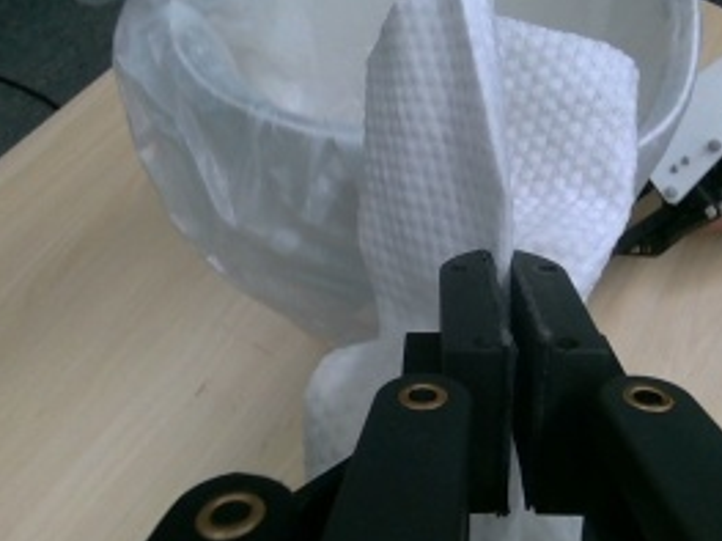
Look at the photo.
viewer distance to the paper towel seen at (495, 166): 11.1 centimetres
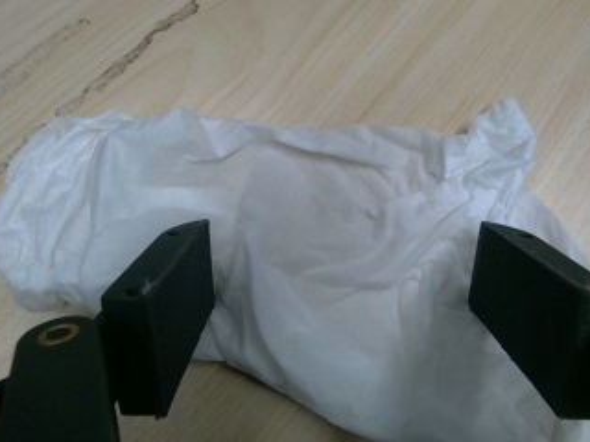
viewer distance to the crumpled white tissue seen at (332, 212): 11.2 centimetres
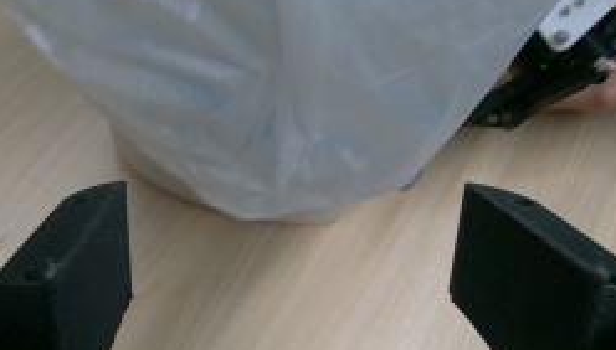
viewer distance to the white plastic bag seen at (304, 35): 15.7 centimetres
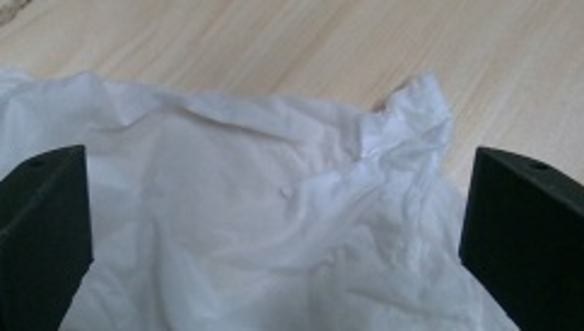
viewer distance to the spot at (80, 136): 12.4 centimetres
